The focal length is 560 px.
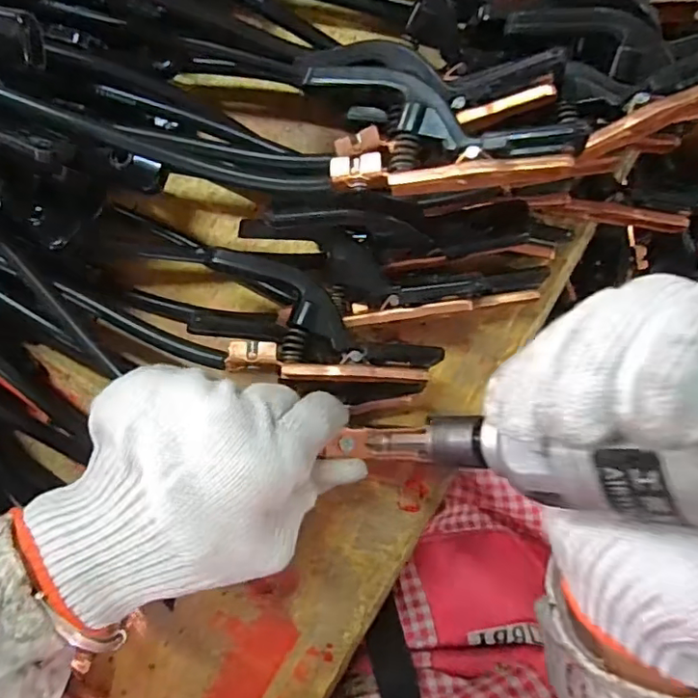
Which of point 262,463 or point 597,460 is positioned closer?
point 597,460

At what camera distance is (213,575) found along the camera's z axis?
214 millimetres

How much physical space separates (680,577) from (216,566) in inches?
5.87

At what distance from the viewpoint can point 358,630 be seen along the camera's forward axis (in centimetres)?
29.9

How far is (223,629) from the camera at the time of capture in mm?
300

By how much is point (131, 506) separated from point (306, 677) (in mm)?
155

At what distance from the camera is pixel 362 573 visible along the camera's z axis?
0.30 metres

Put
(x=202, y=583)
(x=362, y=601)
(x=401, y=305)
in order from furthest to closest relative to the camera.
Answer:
(x=362, y=601)
(x=401, y=305)
(x=202, y=583)

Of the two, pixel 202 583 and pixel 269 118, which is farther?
pixel 269 118

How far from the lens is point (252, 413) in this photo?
211 millimetres

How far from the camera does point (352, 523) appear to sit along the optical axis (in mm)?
302

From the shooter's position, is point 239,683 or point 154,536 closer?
point 154,536

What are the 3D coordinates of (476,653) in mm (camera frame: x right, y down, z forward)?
(77, 186, 358)

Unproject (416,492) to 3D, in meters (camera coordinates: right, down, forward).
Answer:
(0.035, 0.075, 0.302)

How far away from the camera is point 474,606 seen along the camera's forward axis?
1.210 feet

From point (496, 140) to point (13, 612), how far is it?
243 mm

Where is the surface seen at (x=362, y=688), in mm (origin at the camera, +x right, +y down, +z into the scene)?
(7, 204, 346)

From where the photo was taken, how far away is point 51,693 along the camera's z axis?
7.98 inches

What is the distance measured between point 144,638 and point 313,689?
9.4 cm

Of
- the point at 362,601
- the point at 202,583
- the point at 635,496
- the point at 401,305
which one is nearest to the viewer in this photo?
the point at 635,496

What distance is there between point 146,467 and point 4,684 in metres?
0.08

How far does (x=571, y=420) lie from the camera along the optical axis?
0.14 m

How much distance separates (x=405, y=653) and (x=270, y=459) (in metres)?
0.21
